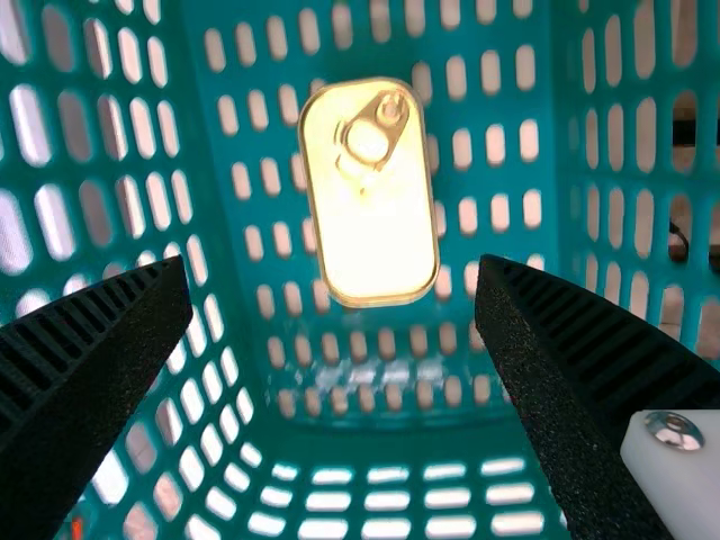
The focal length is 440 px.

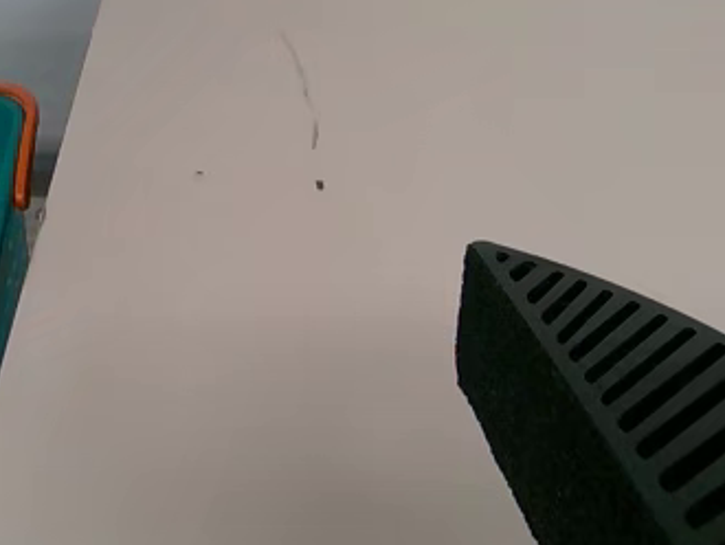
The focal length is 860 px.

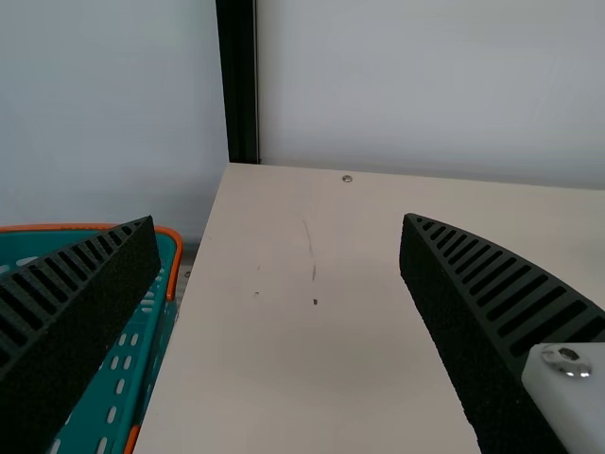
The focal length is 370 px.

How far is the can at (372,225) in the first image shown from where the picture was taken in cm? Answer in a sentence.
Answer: That's 20.7 cm.
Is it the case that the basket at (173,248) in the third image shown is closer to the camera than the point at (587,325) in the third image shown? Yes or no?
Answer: No.
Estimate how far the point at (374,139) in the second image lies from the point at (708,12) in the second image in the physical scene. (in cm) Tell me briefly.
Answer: Around 24.2 cm.
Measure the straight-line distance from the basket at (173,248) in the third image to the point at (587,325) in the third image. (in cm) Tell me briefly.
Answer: Roughly 42.7 cm.
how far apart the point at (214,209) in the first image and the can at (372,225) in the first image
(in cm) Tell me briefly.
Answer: approx 10.4 cm
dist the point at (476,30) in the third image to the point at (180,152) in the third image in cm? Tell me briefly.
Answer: 43.4 cm or so.
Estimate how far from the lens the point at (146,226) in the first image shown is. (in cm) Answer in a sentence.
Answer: That's 20.4 cm.
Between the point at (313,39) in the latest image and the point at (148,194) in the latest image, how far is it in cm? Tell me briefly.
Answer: Straight line: 36.5 cm.
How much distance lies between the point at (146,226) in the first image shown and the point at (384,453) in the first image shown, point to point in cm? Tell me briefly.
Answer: 19.4 cm or so.
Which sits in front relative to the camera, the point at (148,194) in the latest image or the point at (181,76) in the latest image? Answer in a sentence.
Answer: The point at (181,76) in the latest image sits closer.
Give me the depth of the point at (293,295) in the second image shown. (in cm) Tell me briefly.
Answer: 36.7 cm, roughly.
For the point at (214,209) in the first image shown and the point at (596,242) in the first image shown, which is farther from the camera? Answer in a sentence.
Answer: I'd go with the point at (214,209) in the first image shown.
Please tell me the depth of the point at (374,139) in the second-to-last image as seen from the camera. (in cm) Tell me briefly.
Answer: Roughly 43.5 cm from the viewpoint.
